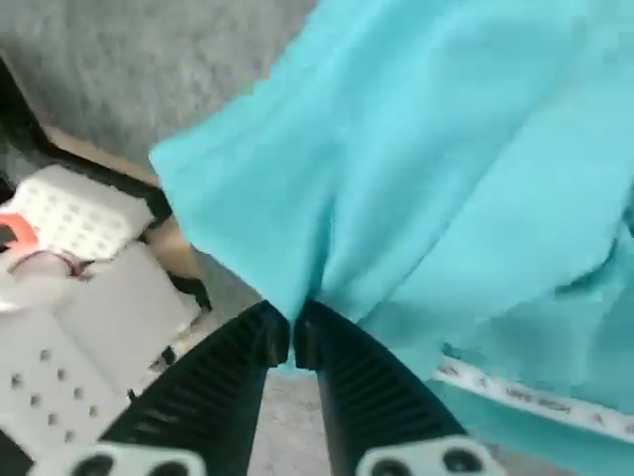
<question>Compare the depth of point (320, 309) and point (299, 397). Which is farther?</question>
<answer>I think point (299, 397).</answer>
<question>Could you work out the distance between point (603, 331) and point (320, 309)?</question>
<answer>I'd say 10.1 cm.</answer>
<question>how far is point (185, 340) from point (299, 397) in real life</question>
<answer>My estimate is 7.1 cm.</answer>
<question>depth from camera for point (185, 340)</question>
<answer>Point (185, 340) sits about 24.9 cm away.</answer>
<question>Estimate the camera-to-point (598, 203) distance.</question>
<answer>Its depth is about 12.9 cm.</answer>
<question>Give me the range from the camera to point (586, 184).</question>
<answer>Maybe 12.8 cm.</answer>
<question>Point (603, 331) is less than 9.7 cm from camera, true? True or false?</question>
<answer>False.</answer>
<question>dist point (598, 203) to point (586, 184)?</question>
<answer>The distance is about 0.7 cm.</answer>
